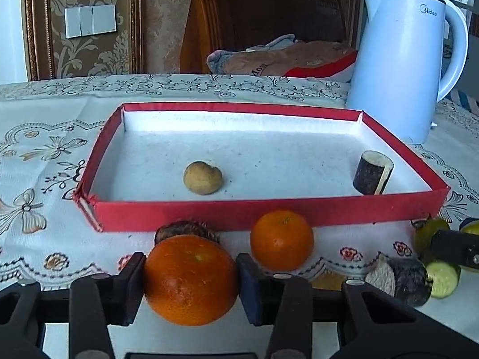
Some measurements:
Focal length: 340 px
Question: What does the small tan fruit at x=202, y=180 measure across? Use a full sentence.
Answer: The true width of the small tan fruit at x=202, y=180 is 3 centimeters.

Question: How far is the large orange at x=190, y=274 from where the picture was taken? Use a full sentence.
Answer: The estimated depth of the large orange at x=190, y=274 from the camera is 13 centimeters.

